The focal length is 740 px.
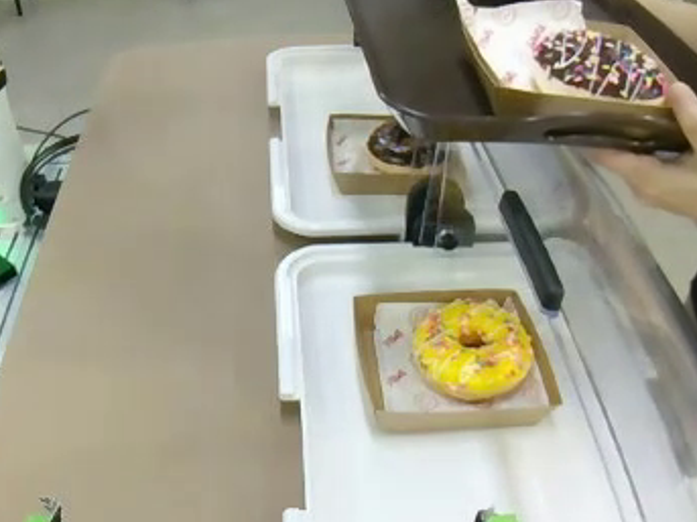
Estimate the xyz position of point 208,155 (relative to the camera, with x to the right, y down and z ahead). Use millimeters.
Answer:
(-162, -126, 851)

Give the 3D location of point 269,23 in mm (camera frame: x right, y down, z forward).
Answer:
(-352, -1143, 3406)

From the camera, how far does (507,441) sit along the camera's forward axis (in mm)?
532

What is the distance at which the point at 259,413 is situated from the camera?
21.72 inches

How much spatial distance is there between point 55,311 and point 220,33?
2896 mm

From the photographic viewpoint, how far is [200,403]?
0.56 m

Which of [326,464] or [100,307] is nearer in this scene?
[326,464]

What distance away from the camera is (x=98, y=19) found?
11.406 feet

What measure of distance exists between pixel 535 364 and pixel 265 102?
1.826 feet

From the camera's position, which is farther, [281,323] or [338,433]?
[281,323]

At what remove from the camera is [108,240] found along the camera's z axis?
72.1cm

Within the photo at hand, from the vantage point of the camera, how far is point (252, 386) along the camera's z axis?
574 millimetres

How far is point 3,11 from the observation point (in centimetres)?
369.3

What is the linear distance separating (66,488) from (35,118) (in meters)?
2.46

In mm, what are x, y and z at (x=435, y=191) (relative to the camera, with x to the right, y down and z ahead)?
(78, -62, 653)

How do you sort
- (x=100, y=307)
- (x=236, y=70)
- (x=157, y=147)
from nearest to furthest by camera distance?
(x=100, y=307)
(x=157, y=147)
(x=236, y=70)

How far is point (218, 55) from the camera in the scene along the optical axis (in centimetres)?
109.1

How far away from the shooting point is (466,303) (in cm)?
60.6

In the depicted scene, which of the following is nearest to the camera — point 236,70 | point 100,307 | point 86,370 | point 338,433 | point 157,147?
point 338,433

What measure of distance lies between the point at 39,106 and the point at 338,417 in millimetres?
2580

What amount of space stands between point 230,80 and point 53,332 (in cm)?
53.1

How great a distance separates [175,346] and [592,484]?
13.91 inches
